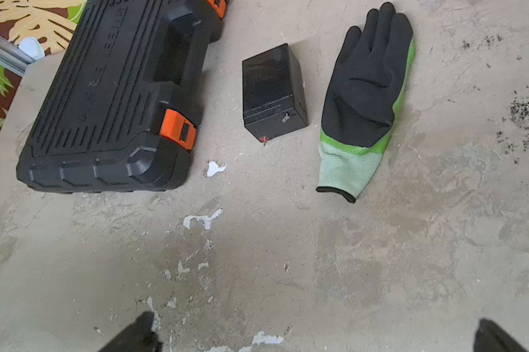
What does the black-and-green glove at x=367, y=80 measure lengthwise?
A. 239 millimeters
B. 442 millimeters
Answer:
A. 239 millimeters
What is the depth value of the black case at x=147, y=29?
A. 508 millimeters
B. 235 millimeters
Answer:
A. 508 millimeters
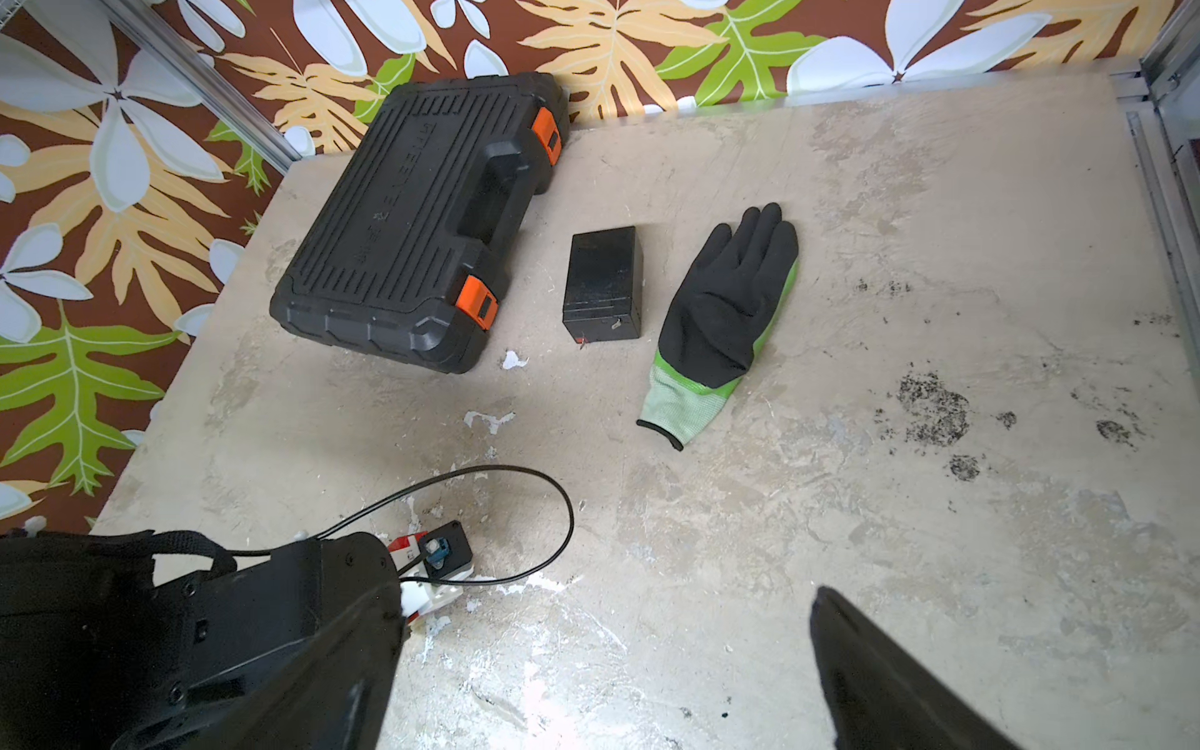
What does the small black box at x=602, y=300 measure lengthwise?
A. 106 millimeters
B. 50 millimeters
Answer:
A. 106 millimeters
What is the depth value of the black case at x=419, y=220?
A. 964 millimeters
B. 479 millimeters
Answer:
B. 479 millimeters
